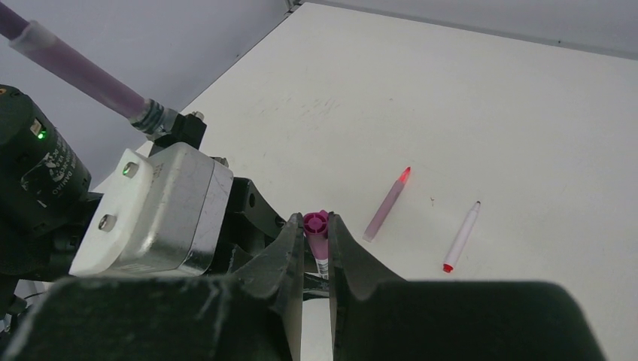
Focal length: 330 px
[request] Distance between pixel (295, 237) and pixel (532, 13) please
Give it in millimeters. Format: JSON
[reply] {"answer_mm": 514}
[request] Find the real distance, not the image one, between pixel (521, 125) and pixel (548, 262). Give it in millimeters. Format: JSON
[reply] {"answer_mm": 170}
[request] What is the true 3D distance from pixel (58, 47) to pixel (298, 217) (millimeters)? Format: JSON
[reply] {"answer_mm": 98}
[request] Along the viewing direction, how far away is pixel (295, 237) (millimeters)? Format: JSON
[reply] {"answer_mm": 111}
